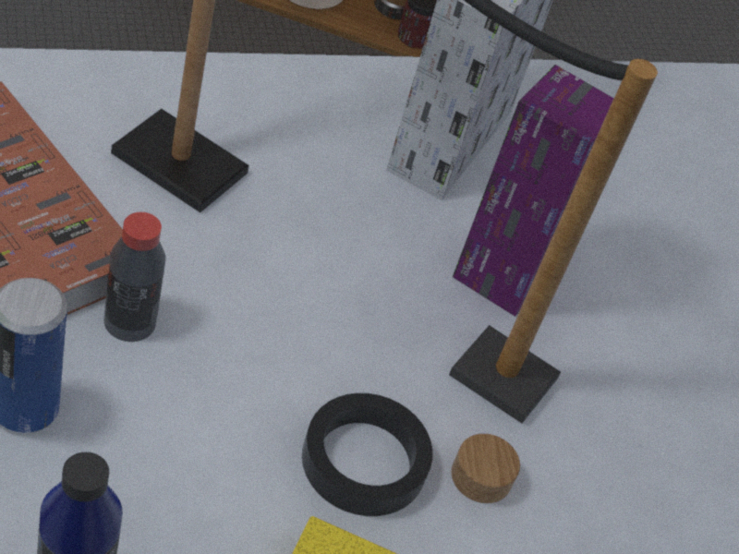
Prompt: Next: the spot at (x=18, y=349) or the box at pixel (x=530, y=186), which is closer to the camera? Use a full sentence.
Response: Checking the spot at (x=18, y=349) against the box at pixel (x=530, y=186), the one with less depth is the spot at (x=18, y=349).

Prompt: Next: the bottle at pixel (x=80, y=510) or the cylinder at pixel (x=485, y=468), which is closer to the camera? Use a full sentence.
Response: Checking the bottle at pixel (x=80, y=510) against the cylinder at pixel (x=485, y=468), the one with less depth is the bottle.

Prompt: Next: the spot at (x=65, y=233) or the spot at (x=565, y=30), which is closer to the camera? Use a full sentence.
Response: Checking the spot at (x=65, y=233) against the spot at (x=565, y=30), the one with less depth is the spot at (x=65, y=233).

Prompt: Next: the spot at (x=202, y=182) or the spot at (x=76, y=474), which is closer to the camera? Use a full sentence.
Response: Checking the spot at (x=202, y=182) against the spot at (x=76, y=474), the one with less depth is the spot at (x=76, y=474).

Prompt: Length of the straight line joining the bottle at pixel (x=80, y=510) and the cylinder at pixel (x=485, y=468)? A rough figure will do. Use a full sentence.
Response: The direct distance between the bottle at pixel (x=80, y=510) and the cylinder at pixel (x=485, y=468) works out to 0.4 m.

